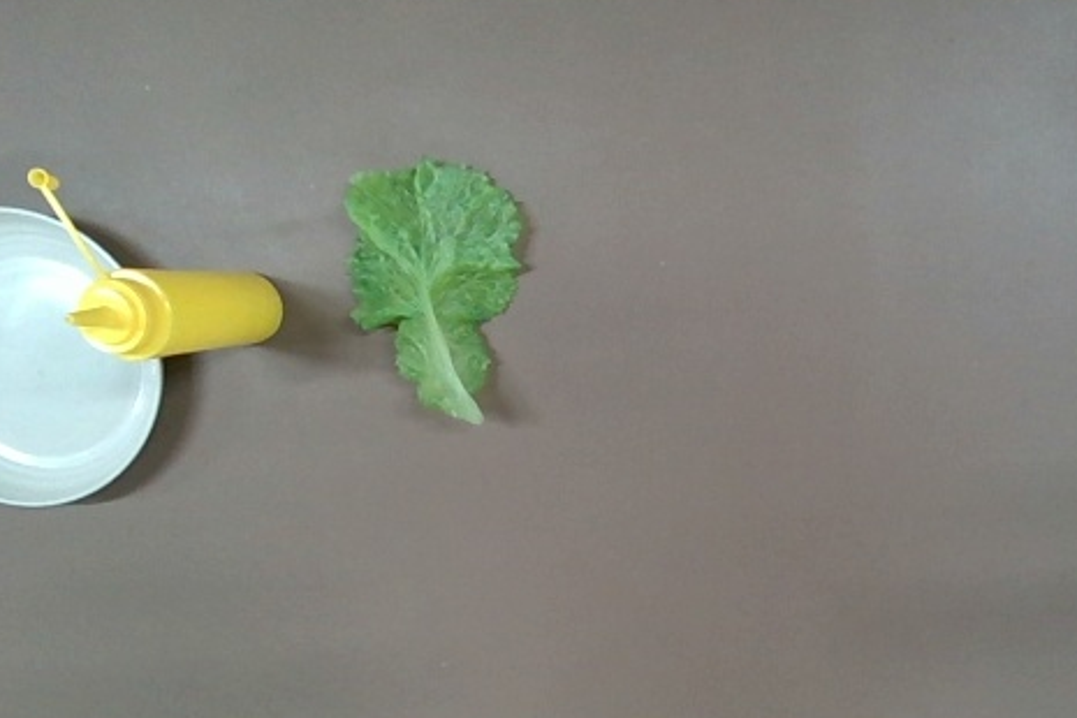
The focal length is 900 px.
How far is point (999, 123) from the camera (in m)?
0.553
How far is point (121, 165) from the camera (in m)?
0.588
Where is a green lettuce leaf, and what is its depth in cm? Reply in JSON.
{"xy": [436, 267], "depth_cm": 56.7}
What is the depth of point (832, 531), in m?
0.602
